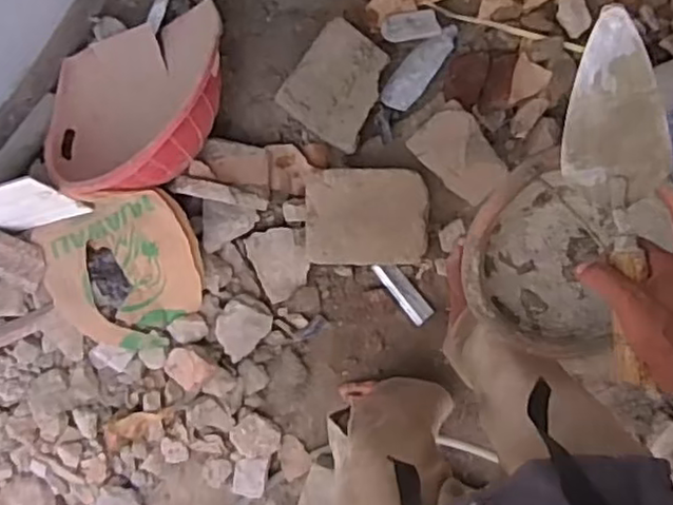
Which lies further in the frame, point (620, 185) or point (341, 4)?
point (341, 4)

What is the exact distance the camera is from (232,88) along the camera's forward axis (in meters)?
1.548

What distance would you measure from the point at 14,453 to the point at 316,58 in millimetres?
1079

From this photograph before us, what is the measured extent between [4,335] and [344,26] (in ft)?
3.217

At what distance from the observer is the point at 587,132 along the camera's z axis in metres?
0.608

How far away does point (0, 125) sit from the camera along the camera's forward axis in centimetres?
151.0

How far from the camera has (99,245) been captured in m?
1.478

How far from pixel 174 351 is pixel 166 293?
0.408 feet

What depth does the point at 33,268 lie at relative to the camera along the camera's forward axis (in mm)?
1503

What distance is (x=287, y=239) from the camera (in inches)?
59.59

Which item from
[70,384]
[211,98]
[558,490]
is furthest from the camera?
[70,384]

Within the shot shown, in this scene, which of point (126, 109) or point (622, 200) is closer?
point (622, 200)

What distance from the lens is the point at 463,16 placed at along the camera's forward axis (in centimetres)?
150.3

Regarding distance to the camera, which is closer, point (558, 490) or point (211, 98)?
point (558, 490)

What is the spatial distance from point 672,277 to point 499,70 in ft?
3.324

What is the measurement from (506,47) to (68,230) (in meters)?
1.011

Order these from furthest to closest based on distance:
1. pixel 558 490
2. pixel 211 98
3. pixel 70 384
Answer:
pixel 70 384, pixel 211 98, pixel 558 490

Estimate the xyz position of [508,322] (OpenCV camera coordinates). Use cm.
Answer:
(20.8, 8.4, 84.0)

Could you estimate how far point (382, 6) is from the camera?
58.44 inches

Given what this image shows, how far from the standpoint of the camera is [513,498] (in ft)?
1.986

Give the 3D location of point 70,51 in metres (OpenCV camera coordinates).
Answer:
(-0.574, -0.434, 1.537)

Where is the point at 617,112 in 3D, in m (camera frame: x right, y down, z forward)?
(0.242, -0.121, 0.602)

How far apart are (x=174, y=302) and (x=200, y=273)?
0.081 m
